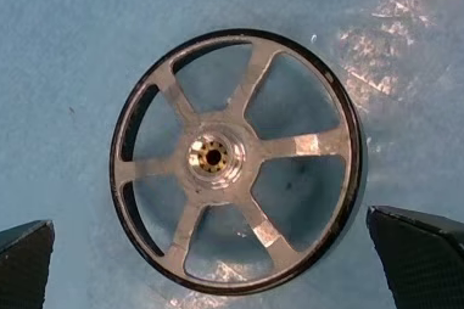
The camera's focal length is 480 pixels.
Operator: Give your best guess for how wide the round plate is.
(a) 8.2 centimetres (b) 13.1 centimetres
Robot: a
